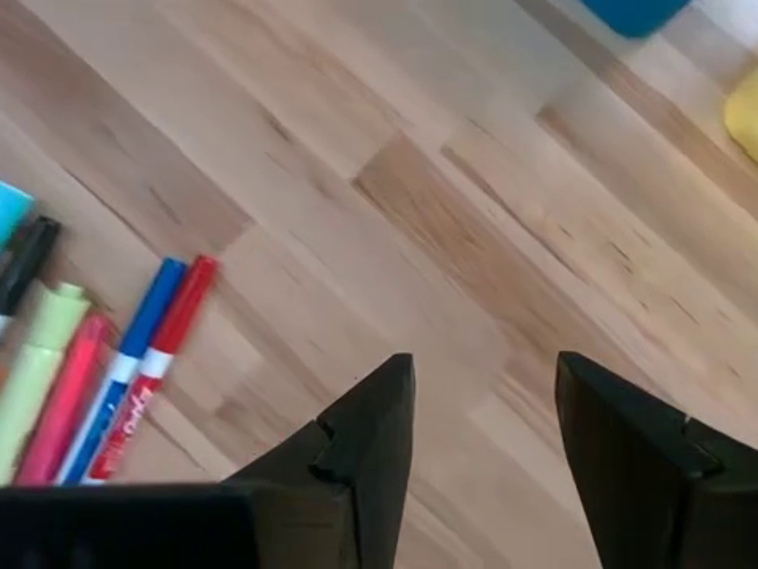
[INFO] Wrist camera up/down from the gripper axis toward the blue marker @ column 122, row 372: Down
[INFO] the red marker @ column 171, row 337 along-axis offset from the fingertips: 115 millimeters
[INFO] forward reach from the jaw tips to the blue marker @ column 122, row 372: 104 millimeters
[INFO] L/R of the red marker @ column 171, row 337 w.r.t. gripper: Left
[INFO] the blue marker @ column 122, row 372 sideways distance from gripper: Left: 153 millimeters
